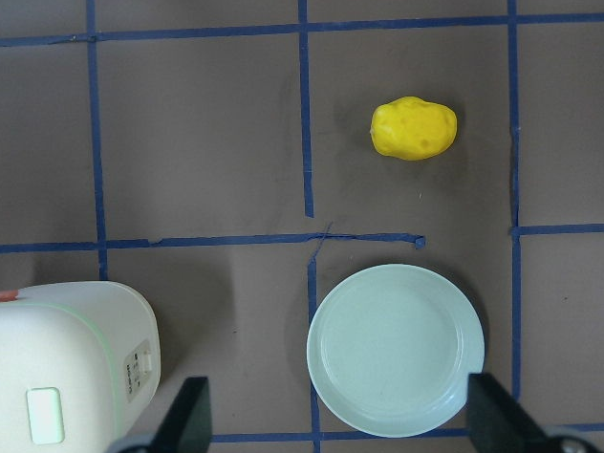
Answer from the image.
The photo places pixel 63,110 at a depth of 51.6 centimeters.
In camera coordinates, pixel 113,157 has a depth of 52.0 centimeters.
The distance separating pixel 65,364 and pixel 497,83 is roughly 51.4 centimeters.
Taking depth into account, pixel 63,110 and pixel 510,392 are 62.2 centimeters apart.
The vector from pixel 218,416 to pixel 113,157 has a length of 33.2 centimeters.
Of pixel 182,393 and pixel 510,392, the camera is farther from pixel 510,392.
